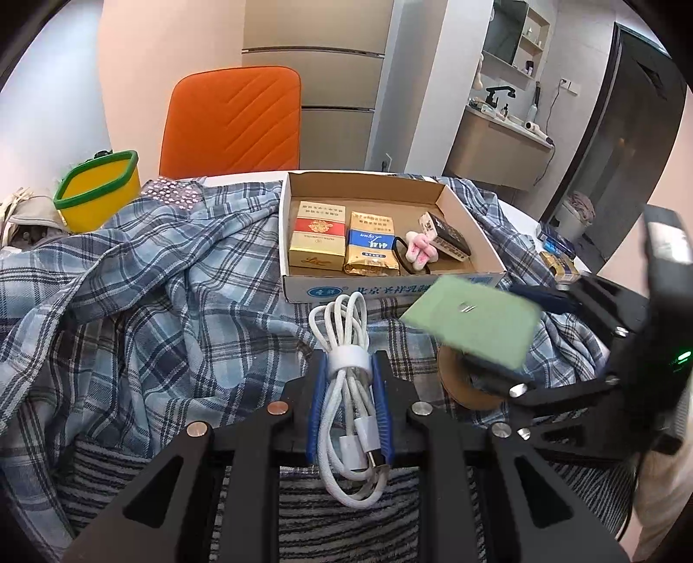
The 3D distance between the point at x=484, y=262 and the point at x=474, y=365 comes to 0.182 m.
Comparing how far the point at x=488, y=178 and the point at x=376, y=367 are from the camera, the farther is the point at x=488, y=178.
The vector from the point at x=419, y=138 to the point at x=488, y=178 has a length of 0.571 m.
